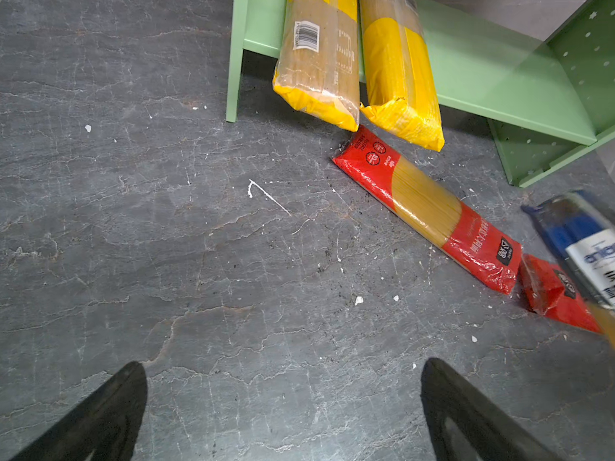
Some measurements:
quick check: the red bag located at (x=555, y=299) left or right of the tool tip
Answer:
Right
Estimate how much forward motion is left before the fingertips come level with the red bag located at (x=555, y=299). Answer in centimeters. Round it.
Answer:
22 cm
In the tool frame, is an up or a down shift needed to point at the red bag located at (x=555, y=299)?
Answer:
Down
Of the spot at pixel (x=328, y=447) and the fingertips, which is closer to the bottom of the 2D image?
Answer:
The spot at pixel (x=328, y=447)
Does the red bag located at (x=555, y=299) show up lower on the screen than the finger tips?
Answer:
No
